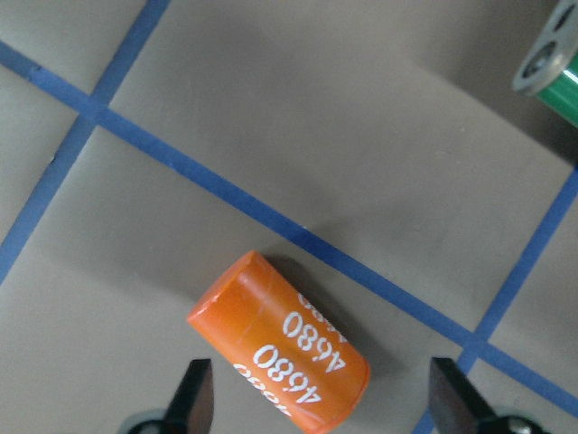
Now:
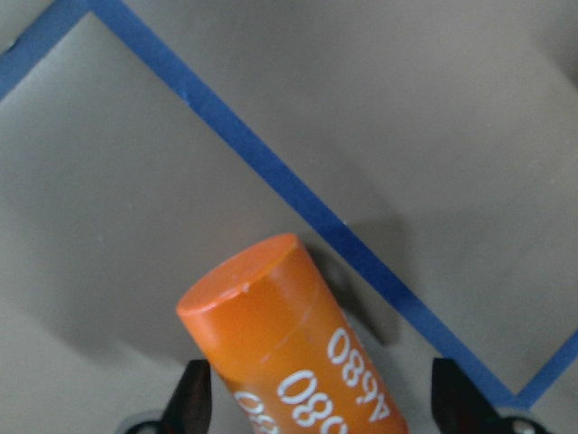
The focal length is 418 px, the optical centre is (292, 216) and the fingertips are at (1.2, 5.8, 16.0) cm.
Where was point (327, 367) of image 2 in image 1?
[284, 340]
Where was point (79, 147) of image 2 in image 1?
[109, 215]
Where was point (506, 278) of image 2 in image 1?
[440, 242]
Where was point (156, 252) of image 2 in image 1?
[174, 278]
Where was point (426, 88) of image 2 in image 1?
[342, 116]
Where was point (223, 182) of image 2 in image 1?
[210, 217]
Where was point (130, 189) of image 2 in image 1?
[148, 236]
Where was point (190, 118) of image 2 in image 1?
[178, 179]
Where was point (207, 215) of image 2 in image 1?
[204, 243]
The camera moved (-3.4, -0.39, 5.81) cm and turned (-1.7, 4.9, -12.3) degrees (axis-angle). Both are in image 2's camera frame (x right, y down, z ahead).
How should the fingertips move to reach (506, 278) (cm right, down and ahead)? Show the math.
Match in image 1: (440, 242)
Lens distortion: small
Without the rotation = (440, 242) rotated by (1.7, -4.9, 12.3) degrees = (394, 255)
Shift in x = 394 - 506 = -112 px
Pixels from centre = 394 - 292 = 102 px
Depth = (focal length * move right - pixels from centre * move ahead) / shift = (418 * (-3.4) - 102 * 5.81) / (-112) = (-1421.2 - 592.62) / (-112) = -2013.82 / (-112) = 18.0 cm
Right of the camera = (x - centre x) * depth / focal length = (506 - 292) * 18.0 / 418 = 9.2 cm
Down from the camera = (y - centre y) * depth / focal length = (278 - 216) * 18.0 / 418 = 2.7 cm
Offset = (right, down, depth) - fingertips = (9.2, 2.7, 18.0) - (1.2, 5.8, 16.0) = (8.0, -3.1, 2.0) cm
Between the fingers? no
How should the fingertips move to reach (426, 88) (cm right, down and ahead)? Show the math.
Match in image 1: (342, 116)
Lens distortion: small
Without the rotation = (342, 116) rotated by (1.7, -4.9, 12.3) degrees = (328, 113)
Shift in x = 328 - 426 = -98 px
Pixels from centre = 328 - 292 = 36 px
Depth = (focal length * move right - pixels from centre * move ahead) / shift = (418 * (-3.4) - 36 * 5.81) / (-98) = (-1421.2 - 209.16) / (-98) = -1630.36 / (-98) = 16.6 cm
Right of the camera = (x - centre x) * depth / focal length = (426 - 292) * 16.6 / 418 = 5.3 cm
Down from the camera = (y - centre y) * depth / focal length = (88 - 216) * 16.6 / 418 = -5.1 cm
Offset = (right, down, depth) - fingertips = (5.3, -5.1, 16.6) - (1.2, 5.8, 16.0) = (4.1, -10.9, 0.6) cm
Between the fingers? no
